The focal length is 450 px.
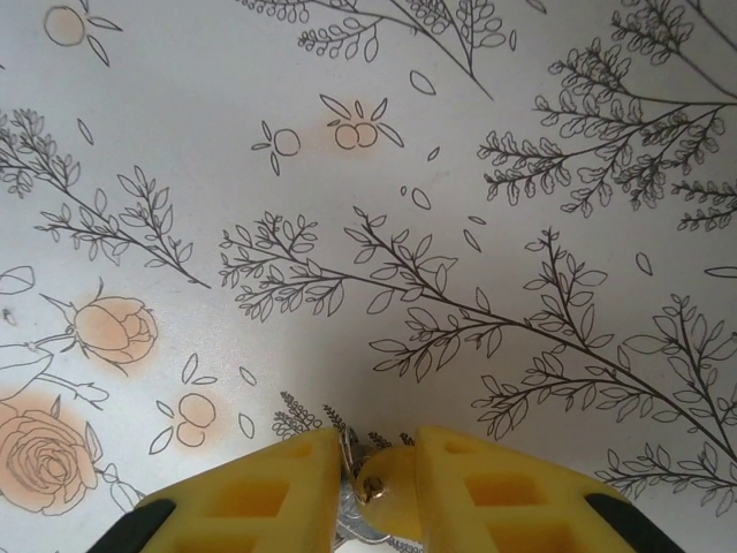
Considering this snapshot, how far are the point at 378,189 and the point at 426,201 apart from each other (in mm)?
11

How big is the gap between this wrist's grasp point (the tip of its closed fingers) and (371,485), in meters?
0.01

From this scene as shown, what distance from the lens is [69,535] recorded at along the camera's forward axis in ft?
0.36

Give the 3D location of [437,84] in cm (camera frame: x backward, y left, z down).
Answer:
(-9.3, -1.3, -4.0)

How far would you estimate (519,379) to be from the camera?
0.10 metres

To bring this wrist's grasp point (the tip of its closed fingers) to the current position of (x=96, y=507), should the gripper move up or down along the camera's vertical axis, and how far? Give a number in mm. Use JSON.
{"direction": "down", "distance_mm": 21}

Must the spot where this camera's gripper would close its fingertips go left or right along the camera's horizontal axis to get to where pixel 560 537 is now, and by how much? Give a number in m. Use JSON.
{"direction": "right", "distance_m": 0.023}

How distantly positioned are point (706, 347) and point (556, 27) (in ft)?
0.25

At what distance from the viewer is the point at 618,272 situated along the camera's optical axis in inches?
3.82

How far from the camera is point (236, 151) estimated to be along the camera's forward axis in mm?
96

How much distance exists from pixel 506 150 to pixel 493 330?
0.04 metres

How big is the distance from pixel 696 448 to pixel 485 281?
0.06m

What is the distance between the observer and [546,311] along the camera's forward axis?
99 millimetres

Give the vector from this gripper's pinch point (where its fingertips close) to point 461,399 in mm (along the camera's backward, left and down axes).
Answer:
(-9, -19, -8)

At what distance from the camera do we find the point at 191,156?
96 millimetres

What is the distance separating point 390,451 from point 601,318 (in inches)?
2.18

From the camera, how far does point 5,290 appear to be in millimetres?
102

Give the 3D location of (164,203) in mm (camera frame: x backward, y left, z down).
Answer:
(-98, 45, -16)

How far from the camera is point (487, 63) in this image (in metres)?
0.09

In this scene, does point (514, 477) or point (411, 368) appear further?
point (411, 368)

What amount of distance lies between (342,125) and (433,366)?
5.6 centimetres

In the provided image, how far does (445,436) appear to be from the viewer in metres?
0.08

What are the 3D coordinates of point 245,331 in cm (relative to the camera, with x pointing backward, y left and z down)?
(-10.1, 2.8, 1.2)

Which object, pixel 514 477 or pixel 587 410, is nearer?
pixel 514 477

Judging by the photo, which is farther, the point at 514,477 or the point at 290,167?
the point at 290,167
